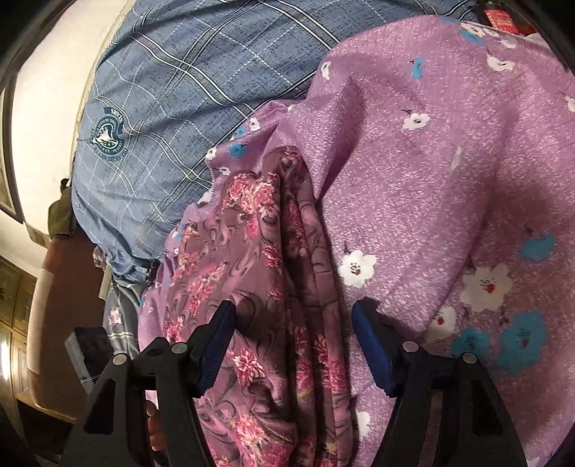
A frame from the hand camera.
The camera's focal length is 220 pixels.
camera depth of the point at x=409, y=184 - 0.114 metres
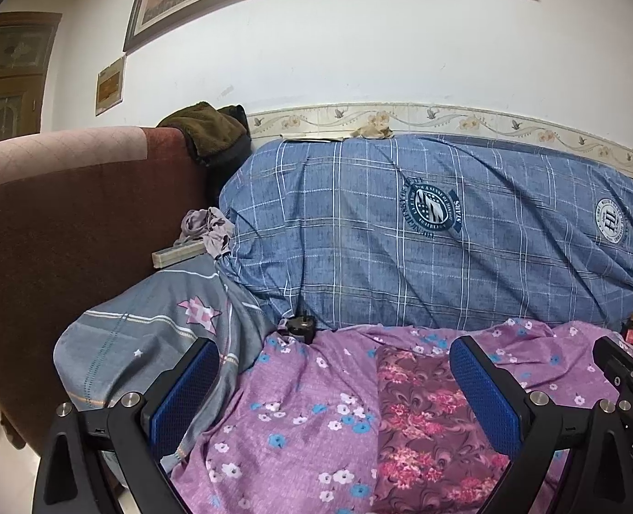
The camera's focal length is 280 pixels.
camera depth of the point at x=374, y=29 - 0.764 metres
